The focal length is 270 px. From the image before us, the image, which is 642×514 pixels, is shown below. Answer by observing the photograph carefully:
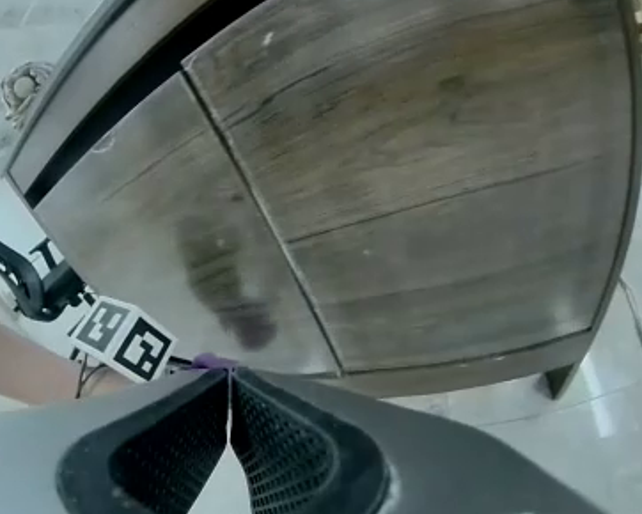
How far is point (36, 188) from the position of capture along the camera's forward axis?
0.242m

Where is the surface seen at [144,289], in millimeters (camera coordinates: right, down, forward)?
(-264, 55, 349)

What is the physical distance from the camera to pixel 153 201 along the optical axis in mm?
253

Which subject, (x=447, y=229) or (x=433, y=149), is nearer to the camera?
(x=433, y=149)

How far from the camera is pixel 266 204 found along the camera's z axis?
0.251m

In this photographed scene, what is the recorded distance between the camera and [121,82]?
0.560ft

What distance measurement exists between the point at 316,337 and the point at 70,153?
1.322 ft

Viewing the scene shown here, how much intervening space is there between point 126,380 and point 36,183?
1.062 ft

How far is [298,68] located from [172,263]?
267mm

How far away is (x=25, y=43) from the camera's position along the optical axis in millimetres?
1250

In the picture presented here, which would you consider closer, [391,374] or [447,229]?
[447,229]

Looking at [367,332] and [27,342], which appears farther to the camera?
[367,332]

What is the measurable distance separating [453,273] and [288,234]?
0.571ft

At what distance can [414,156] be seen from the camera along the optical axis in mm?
216

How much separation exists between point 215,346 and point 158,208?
0.261m

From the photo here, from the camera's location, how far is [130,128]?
0.661ft

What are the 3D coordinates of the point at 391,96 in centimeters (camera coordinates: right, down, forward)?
(5.8, -11.6, 18.9)

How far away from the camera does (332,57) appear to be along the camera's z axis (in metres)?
0.173

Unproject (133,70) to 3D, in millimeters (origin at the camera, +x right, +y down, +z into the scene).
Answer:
(-154, -170, 166)

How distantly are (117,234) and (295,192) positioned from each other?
9.81 inches

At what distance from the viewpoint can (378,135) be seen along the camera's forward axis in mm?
208

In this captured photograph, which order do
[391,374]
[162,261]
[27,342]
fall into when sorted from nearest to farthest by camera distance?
[27,342]
[162,261]
[391,374]

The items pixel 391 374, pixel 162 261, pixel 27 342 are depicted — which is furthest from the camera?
pixel 391 374
